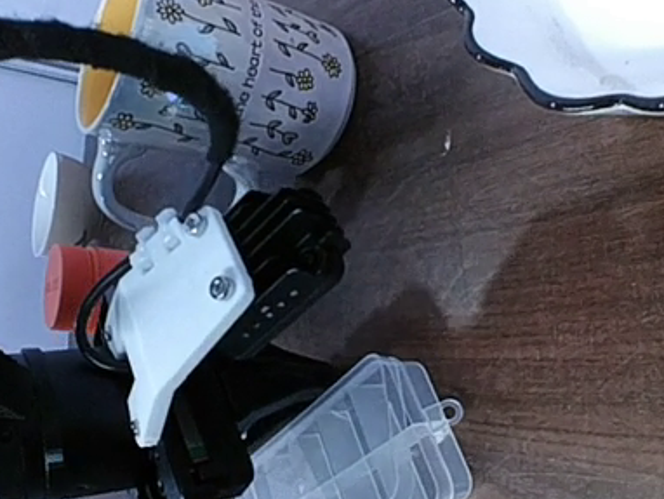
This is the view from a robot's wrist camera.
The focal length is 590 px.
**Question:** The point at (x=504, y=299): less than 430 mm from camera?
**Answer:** yes

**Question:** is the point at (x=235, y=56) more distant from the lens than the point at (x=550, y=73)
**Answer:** yes

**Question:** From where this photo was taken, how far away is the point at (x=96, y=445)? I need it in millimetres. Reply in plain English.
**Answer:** The depth of the point at (x=96, y=445) is 183 mm.

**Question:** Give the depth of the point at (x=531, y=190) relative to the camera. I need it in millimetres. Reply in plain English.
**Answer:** From where the picture was taken, the point at (x=531, y=190) is about 206 mm away.

